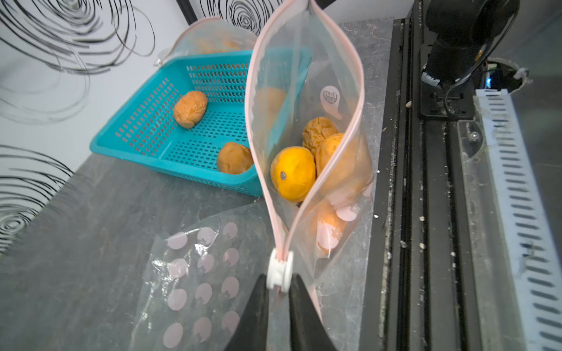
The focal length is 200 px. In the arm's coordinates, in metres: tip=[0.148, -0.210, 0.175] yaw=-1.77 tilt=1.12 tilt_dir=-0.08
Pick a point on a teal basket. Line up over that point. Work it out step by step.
Teal basket: at (143, 137)
Spot straight below the gripper: (279, 288)
Offset right in the image ≈ -0.319 m
Offset up in the image ≈ 0.293 m
Image right, in the arm's axes = (cos(yaw), sin(yaw)) = (cos(-1.77), sin(-1.77)) = (-0.198, -0.980)
Image up, in the arm's axes = (-sin(yaw), cos(yaw)) = (0.980, -0.198)
Move = offset right × image right + offset up × image up = -0.319 × (-0.198, -0.980) + 0.293 × (0.980, -0.198) = (0.350, 0.255) m
Target = tip + move = (0.148, -0.210) + (0.350, 0.255) = (0.498, 0.045) m
Distance to move = √(0.350² + 0.255²) = 0.433 m
Lined up already (within 0.02 m)? 0.433 ≥ 0.02, so no
